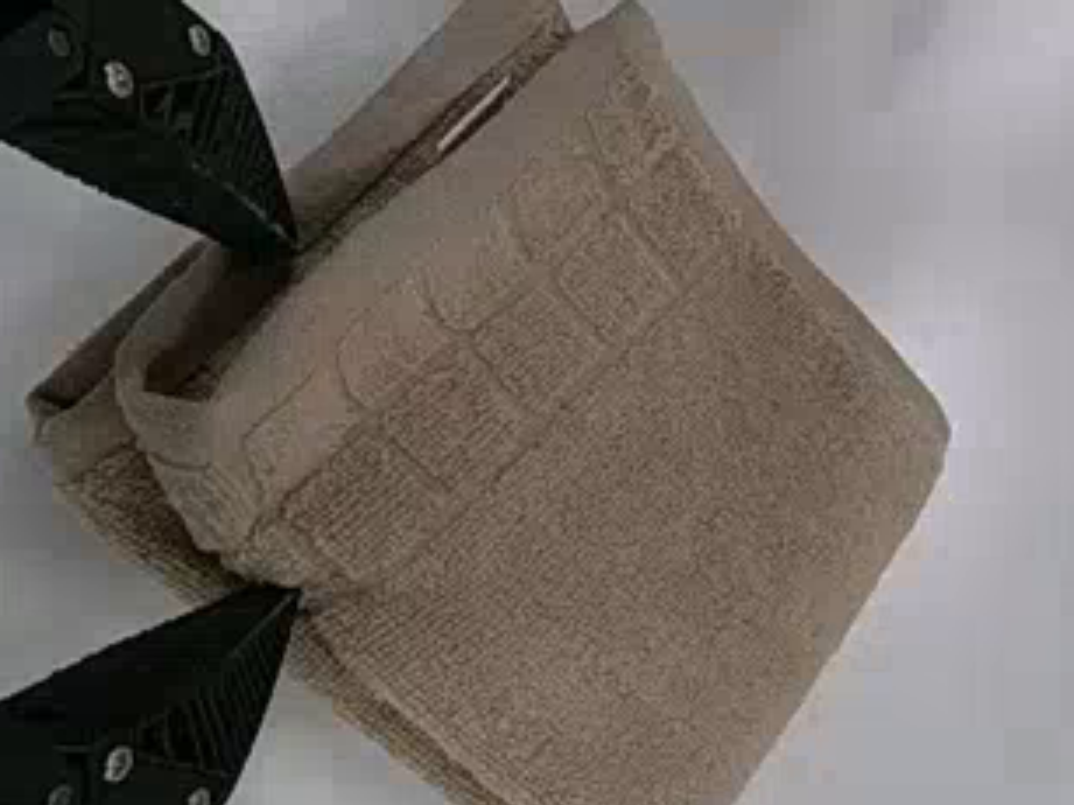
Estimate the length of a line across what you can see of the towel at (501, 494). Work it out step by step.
Actual size ≈ 18.2 cm
Opposite edges: (299, 674), (788, 240)
Size in the image = √((788 − 299)² + (674 − 240)²) = 654 px
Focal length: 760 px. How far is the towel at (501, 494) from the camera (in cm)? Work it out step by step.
Distance = focal length × actual size / size in the image = 760 × 18.2 / 654 = 21.1 cm
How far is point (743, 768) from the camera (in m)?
0.208
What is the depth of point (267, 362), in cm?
16.2
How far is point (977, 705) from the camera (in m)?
0.304
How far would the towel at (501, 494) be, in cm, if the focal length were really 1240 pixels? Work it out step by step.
Distance = focal length × actual size / size in the image = 1240 × 18.2 / 654 = 34.5 cm
